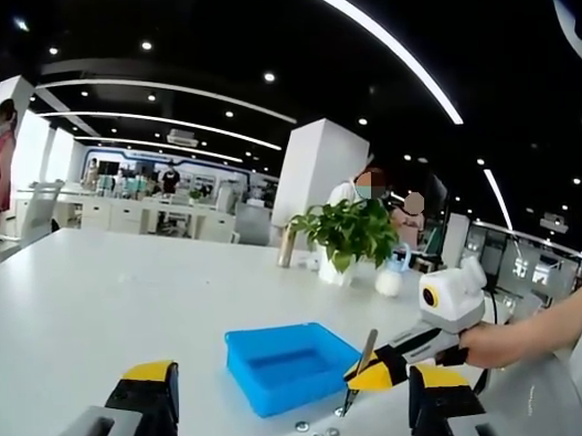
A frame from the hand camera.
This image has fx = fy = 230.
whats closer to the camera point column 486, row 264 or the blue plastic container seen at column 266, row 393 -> Closer: the blue plastic container seen at column 266, row 393
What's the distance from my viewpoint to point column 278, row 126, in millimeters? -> Approximately 4091 mm.
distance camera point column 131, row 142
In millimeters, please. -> 4468 mm.
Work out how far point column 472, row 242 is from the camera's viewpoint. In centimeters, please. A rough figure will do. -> About 451 cm.
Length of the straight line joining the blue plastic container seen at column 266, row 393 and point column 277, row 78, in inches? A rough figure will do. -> Around 120 in.
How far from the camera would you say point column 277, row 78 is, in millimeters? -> Depth: 2548 mm.
